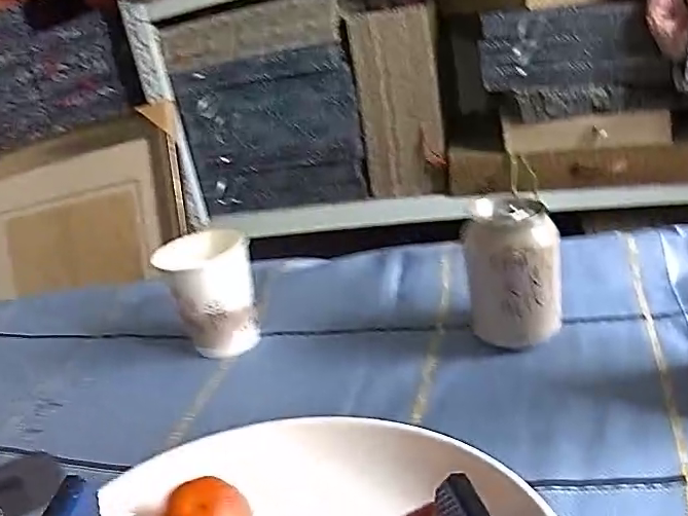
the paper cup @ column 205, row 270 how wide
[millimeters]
61 mm
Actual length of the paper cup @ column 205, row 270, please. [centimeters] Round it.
10 cm
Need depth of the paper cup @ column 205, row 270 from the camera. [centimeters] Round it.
45 cm
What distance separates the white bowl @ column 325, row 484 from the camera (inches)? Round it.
13 in
